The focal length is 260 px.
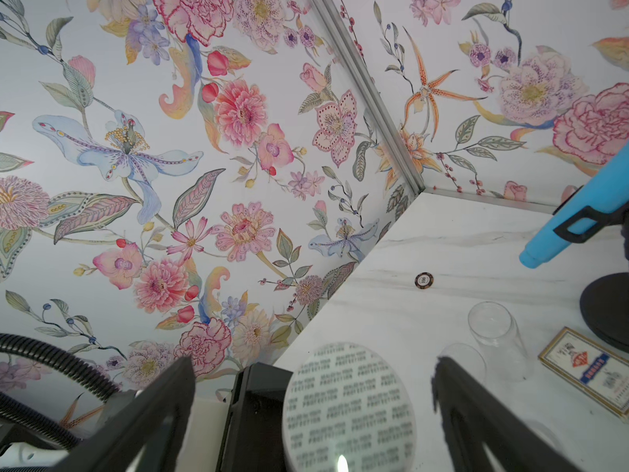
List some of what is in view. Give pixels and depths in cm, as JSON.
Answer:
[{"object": "round white printed disc", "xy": [350, 408], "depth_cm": 11.1}]

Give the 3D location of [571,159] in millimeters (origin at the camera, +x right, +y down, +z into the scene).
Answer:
(444, -124, 452)

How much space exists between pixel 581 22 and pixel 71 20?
779 millimetres

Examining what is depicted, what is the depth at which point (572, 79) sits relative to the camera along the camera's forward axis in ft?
1.222

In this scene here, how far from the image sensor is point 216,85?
0.562 metres

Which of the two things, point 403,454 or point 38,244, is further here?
point 38,244

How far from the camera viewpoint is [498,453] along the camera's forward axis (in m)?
0.067

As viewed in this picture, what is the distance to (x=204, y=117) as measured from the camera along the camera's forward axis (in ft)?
1.861

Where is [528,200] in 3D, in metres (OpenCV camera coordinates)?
(0.471, -0.074, 0.577)

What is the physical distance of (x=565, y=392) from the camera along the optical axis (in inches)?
13.98

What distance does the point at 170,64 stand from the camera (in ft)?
1.701

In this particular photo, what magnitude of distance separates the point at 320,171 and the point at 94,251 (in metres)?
0.538

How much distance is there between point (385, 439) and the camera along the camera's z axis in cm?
10.5

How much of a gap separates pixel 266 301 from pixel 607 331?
2.144 feet

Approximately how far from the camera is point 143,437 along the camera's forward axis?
72mm

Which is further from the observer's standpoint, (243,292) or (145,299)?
(243,292)

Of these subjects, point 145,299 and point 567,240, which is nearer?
point 567,240

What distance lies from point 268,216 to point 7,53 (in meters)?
0.523
